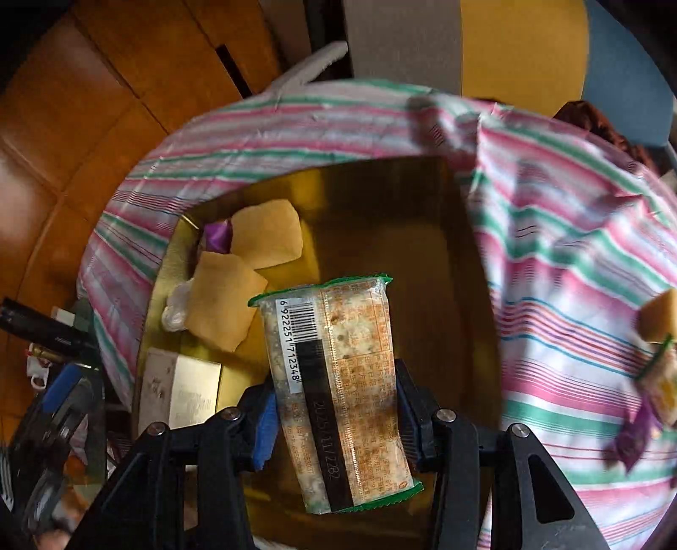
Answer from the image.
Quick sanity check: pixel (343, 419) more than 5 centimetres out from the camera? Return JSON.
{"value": true}
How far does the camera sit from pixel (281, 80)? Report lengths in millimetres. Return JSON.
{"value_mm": 483}
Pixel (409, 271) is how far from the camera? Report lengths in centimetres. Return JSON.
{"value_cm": 19.9}
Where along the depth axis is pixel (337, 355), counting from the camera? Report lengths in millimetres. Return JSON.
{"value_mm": 96}
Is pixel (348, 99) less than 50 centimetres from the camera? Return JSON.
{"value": true}
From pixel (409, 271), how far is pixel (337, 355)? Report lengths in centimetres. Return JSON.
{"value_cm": 12.5}
